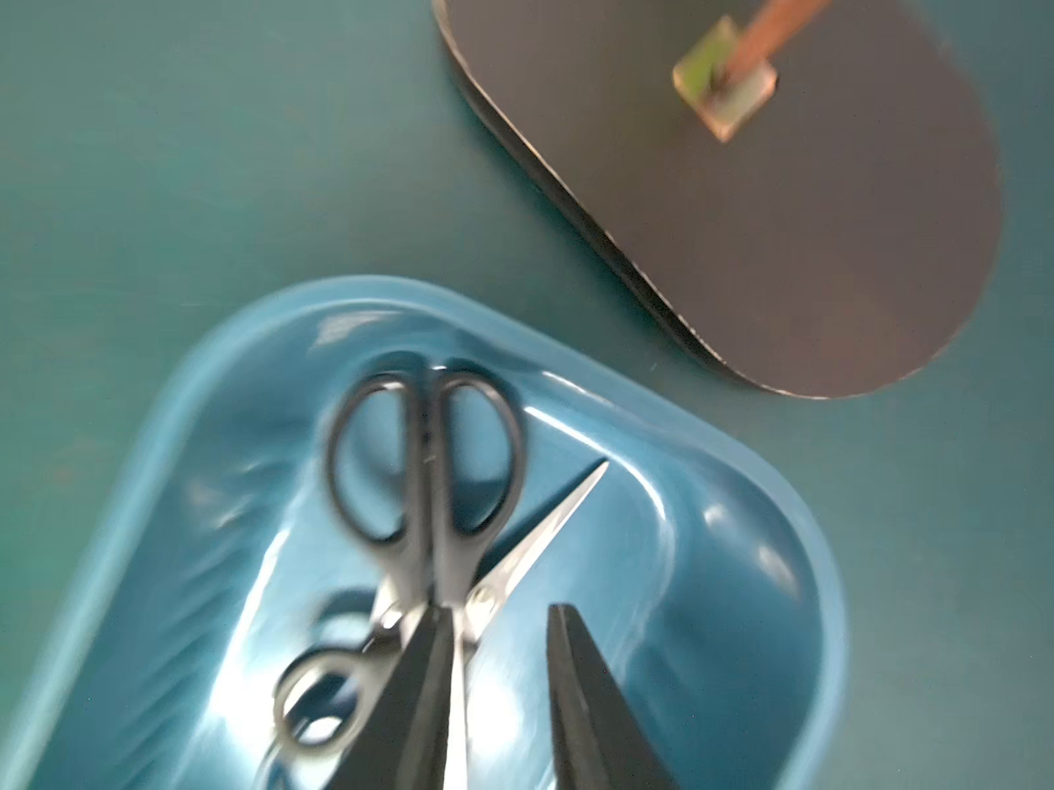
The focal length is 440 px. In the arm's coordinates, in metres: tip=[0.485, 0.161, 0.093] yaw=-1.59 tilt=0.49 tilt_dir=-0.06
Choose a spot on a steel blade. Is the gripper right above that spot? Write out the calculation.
Steel blade: pixel (541, 533)
Going straight down, the gripper lands at: (480, 556)
Gap right in the picture ≈ 0.022 m
Gap up in the picture ≈ 0.004 m
Picture right, in the arm's axes = (cos(yaw), sin(yaw)) = (cos(-1.59), sin(-1.59)) = (-0.019, -1.000)
Picture up, in the arm's axes = (-sin(yaw), cos(yaw)) = (1.000, -0.019)
Move = gap right × picture right + gap up × picture up = 0.022 × (-0.019, -1.000) + 0.004 × (1.000, -0.019) = (0.004, -0.022) m
Target = tip + move = (0.485, 0.161) + (0.004, -0.022) = (0.489, 0.139) m
Distance to move = √(0.004² + (-0.022)²) = 0.022 m
Lined up (within 0.02 m)? 0.022 ≥ 0.02, so no
